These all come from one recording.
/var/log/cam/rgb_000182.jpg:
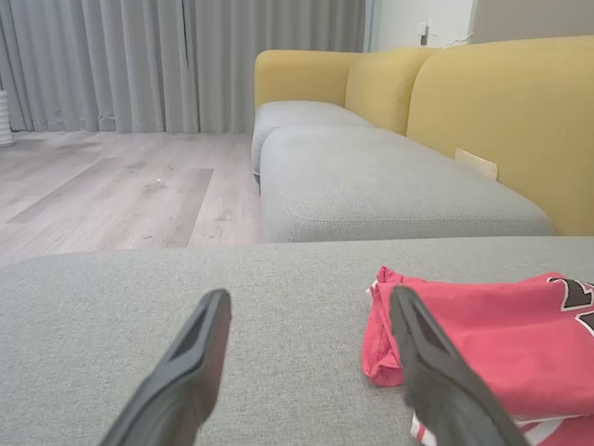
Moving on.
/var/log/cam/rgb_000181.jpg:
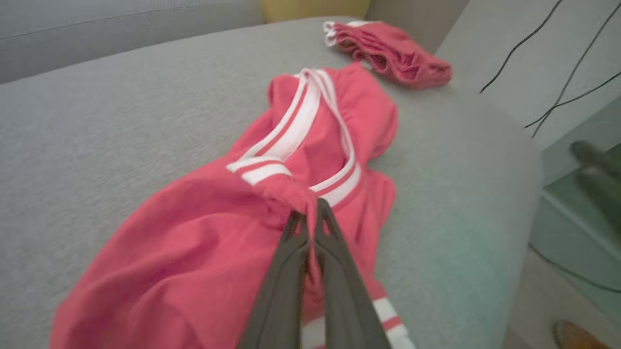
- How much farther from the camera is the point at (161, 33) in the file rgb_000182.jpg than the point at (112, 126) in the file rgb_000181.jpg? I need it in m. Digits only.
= 3.37
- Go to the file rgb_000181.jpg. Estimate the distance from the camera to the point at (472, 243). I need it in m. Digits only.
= 0.23
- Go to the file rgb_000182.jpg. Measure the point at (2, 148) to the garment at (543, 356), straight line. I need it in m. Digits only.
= 3.60
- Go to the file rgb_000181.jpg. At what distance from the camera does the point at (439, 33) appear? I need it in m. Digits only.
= 0.77
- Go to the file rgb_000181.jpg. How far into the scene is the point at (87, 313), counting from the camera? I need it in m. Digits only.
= 0.10
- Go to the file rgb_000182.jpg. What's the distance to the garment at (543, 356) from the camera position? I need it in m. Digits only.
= 0.26
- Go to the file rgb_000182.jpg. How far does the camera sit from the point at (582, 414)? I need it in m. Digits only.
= 0.23
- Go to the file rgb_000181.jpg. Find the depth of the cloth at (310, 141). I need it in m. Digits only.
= 0.16
